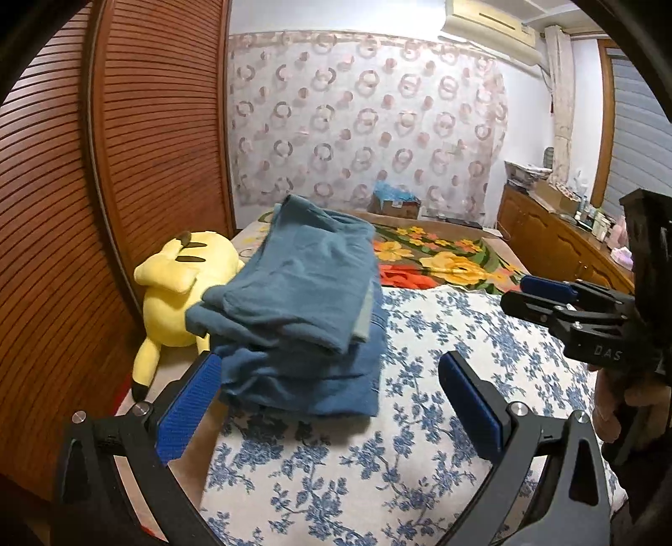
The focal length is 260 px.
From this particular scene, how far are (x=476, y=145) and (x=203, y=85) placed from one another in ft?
6.405

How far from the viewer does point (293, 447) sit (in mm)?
223

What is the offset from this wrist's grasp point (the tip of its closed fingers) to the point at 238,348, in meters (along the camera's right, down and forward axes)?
(-0.076, 0.019, 0.069)

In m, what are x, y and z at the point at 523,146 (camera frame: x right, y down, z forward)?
(1.694, -1.200, 1.568)

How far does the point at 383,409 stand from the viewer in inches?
10.36

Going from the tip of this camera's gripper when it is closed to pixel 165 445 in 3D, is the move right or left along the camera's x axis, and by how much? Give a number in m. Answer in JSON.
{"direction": "left", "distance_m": 0.051}

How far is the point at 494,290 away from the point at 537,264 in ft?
3.297

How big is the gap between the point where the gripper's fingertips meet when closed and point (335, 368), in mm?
91

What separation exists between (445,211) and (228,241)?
1859 mm

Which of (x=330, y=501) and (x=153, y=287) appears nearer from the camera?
(x=330, y=501)

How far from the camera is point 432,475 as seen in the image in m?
0.194

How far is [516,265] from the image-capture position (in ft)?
3.611

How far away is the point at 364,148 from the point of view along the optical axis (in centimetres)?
178.6

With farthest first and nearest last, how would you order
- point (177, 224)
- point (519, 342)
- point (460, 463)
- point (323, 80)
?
point (323, 80) > point (177, 224) > point (519, 342) > point (460, 463)

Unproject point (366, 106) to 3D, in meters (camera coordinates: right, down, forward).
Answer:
(0.271, -1.320, 1.600)

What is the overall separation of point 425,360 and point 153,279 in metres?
0.546

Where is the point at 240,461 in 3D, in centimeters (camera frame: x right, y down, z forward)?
(-9.0, 17.8, 20.3)

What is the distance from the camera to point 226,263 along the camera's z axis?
26.00 inches

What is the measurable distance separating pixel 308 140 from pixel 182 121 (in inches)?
50.23

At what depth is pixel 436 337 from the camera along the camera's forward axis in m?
0.355

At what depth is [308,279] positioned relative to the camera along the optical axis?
231 millimetres

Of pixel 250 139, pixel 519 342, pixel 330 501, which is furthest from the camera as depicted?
pixel 250 139

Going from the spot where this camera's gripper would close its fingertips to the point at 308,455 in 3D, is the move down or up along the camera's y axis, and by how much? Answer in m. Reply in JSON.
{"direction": "down", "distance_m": 0.137}

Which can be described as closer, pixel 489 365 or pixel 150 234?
pixel 489 365

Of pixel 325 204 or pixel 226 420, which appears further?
pixel 325 204

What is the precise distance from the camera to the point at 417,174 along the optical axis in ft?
6.106

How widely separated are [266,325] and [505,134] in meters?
2.412
